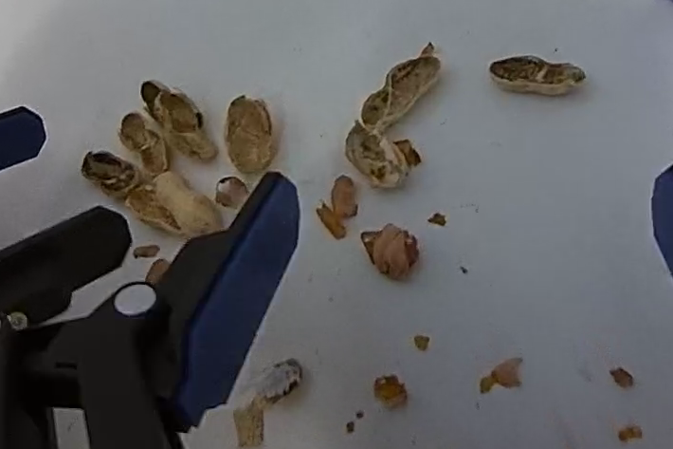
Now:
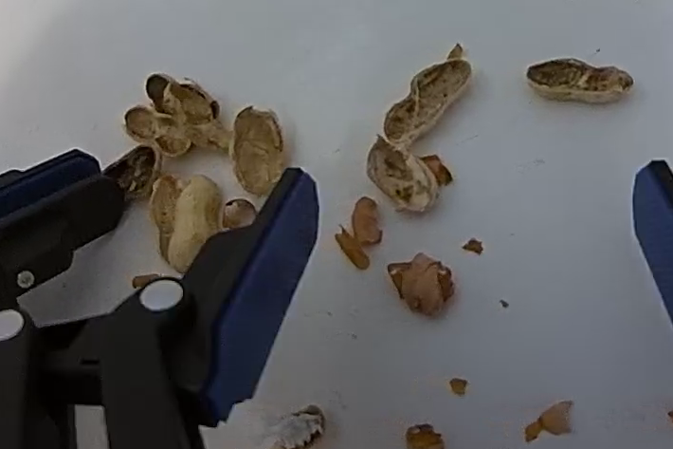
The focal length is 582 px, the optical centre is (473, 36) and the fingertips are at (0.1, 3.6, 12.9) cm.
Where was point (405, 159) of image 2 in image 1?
[379, 142]
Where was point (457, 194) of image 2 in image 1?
[425, 173]
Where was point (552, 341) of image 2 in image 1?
[506, 303]
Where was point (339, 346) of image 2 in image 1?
[317, 307]
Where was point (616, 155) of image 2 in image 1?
[573, 142]
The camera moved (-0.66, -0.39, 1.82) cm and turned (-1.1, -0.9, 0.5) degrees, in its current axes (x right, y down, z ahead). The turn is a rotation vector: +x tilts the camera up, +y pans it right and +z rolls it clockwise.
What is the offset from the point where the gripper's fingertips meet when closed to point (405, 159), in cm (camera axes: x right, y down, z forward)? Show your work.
Match in image 1: (379, 142)
Lens distortion: small
Without the rotation = (379, 142) rotated by (1.1, 0.9, -0.5) degrees = (390, 131)
Shift in y = 131 - 159 = -28 px
Pixels from centre = 131 - 36 = 95 px
Depth = (focal length * move down - pixels from centre * move ahead) / shift = (582 * (-0.39) - 95 * 1.82) / (-28) = (-226.98 - 172.9) / (-28) = -399.88 / (-28) = 14.3 cm
Right of the camera = (x - centre x) * depth / focal length = (405 - 473) * 14.3 / 582 = -1.7 cm
Down from the camera = (y - centre y) * depth / focal length = (159 - 36) * 14.3 / 582 = 3.0 cm
From the fingertips = (right, down, depth) - fingertips = (-1.7, 3.0, 14.3) - (0.1, 3.6, 12.9) = (-1.8, -0.6, 1.4) cm
Between the fingers? maybe
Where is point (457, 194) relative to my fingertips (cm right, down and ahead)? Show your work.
Match in image 1: (425, 173)
Lens distortion: small
Without the rotation = (425, 173) rotated by (1.1, 0.9, -0.5) degrees = (436, 161)
Shift in y = 161 - 194 = -33 px
Pixels from centre = 161 - 36 = 125 px
Depth = (focal length * move down - pixels from centre * move ahead) / shift = (582 * (-0.39) - 125 * 1.82) / (-33) = (-226.98 - 227.5) / (-33) = -454.48 / (-33) = 13.8 cm
Right of the camera = (x - centre x) * depth / focal length = (457 - 473) * 13.8 / 582 = -0.4 cm
Down from the camera = (y - centre y) * depth / focal length = (194 - 36) * 13.8 / 582 = 3.7 cm
From the fingertips = (right, down, depth) - fingertips = (-0.4, 3.7, 13.8) - (0.1, 3.6, 12.9) = (-0.5, 0.1, 0.9) cm
Between the fingers? maybe
